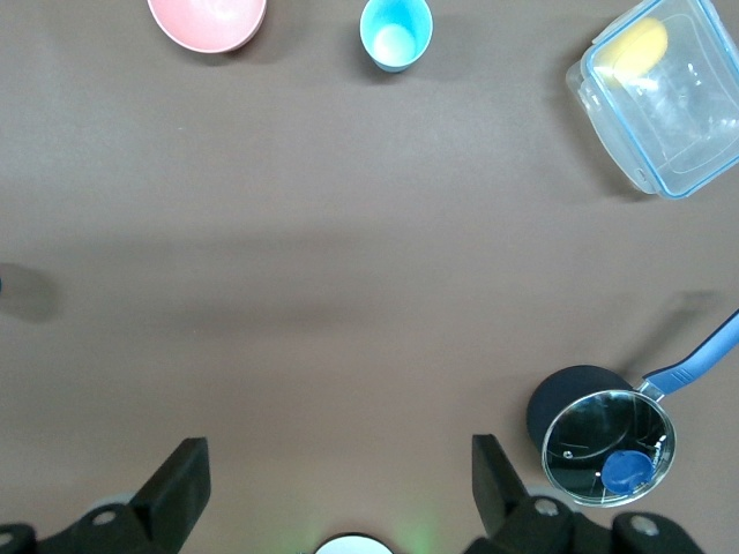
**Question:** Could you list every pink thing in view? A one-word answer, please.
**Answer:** Bowl

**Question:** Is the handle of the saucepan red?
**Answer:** No, it's blue.

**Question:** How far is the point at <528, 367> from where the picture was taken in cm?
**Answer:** 63.8 centimetres

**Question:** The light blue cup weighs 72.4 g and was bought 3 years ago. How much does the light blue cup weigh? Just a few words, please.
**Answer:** 72.4 g

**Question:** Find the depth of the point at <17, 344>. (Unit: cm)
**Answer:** 65.5 centimetres

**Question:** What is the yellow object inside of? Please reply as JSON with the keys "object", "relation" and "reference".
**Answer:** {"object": "yellow object", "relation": "in", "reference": "clear plastic container"}

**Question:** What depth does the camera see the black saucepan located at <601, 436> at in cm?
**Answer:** 59.7 centimetres

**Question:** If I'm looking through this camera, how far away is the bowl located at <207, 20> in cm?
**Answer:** 53.8 centimetres

